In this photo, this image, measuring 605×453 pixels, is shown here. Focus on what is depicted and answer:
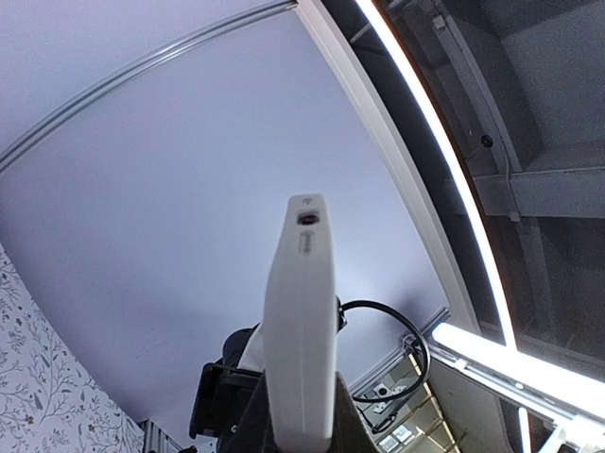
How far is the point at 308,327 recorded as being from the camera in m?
0.062

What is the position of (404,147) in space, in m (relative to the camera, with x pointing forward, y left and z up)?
(2.596, -0.889, 0.632)

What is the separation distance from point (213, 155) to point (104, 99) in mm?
300

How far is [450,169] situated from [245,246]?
182.0cm

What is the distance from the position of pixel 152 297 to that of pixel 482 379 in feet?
2.566

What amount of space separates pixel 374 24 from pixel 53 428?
7.736ft

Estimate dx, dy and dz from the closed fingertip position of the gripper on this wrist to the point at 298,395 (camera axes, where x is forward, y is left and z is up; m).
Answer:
(-0.034, 0.001, 0.016)

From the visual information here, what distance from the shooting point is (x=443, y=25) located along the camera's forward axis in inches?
72.01

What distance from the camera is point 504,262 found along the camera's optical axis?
96.99 inches

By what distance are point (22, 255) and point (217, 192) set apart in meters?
0.509

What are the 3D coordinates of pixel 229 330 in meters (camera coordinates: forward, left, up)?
(0.744, 0.171, -0.265)

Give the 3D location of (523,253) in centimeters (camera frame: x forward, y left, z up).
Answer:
(235.0, -195.7, -27.5)

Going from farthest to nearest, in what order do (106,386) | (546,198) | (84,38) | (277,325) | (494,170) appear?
(494,170), (546,198), (106,386), (84,38), (277,325)

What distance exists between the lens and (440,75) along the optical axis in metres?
2.409

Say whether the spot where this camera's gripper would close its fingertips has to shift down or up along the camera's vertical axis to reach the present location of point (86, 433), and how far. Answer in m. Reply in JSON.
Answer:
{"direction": "down", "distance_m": 0.345}

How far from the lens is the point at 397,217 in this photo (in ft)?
2.925

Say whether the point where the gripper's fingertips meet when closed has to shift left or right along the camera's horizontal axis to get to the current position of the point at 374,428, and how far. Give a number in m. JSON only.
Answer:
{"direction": "right", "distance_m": 0.195}

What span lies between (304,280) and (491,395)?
4.495m

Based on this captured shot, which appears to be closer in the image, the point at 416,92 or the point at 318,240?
the point at 318,240

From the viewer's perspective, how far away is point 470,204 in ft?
6.748

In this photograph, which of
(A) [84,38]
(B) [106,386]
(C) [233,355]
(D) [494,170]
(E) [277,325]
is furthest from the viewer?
(D) [494,170]

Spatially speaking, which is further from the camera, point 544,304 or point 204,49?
point 544,304

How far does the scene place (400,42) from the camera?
1.761 metres

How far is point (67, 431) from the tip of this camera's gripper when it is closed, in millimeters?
588

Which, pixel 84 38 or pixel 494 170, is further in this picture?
pixel 494 170

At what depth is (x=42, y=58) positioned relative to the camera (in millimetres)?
512

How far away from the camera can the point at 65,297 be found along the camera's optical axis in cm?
60.1
